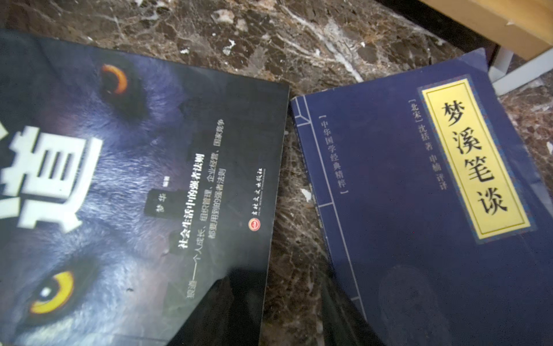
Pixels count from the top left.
(1) Would a gripper moving from the dark book at (140, 144) to the navy book at (435, 207) need to go rightward in the frame?
Solution: yes
(2) If the dark book at (140, 144) were shoved straight toward the navy book at (435, 207), which way would it slide in the camera's view, right or left?
Solution: right
